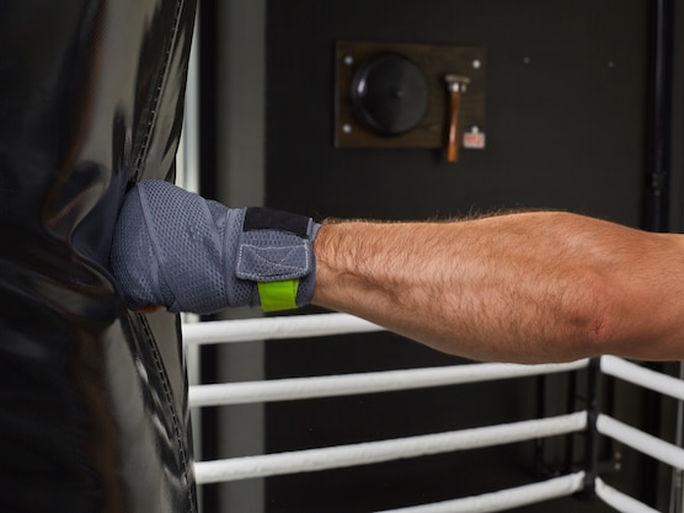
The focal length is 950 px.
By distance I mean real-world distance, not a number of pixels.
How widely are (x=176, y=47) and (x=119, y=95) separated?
165mm

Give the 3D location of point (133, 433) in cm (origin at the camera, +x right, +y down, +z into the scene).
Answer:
(-19, 16, 87)

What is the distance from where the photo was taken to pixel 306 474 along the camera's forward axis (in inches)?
89.6

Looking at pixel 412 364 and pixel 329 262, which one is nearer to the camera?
pixel 329 262

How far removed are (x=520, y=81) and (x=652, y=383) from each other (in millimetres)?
811

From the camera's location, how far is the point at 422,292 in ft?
2.97

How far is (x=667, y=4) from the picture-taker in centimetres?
250

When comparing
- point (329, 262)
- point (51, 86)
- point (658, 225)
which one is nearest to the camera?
point (51, 86)

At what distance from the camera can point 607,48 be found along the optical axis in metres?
2.49

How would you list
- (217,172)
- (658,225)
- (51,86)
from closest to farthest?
(51,86) → (217,172) → (658,225)

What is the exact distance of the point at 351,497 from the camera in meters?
2.33

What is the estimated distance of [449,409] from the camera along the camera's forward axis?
2.42 meters

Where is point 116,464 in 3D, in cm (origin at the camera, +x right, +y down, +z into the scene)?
(-20, 19, 86)

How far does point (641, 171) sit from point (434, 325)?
6.02 feet

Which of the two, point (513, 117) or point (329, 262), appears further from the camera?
point (513, 117)

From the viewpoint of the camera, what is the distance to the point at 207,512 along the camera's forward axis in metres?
2.20

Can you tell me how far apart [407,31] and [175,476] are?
151cm

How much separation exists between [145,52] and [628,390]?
2089mm

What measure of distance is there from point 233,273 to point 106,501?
0.24 meters

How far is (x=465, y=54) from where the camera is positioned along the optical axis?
7.56 ft

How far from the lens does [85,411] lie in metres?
0.82

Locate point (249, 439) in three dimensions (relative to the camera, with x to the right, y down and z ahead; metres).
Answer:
(-0.22, 0.43, 2.20)

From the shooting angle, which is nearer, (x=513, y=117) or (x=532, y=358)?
(x=532, y=358)
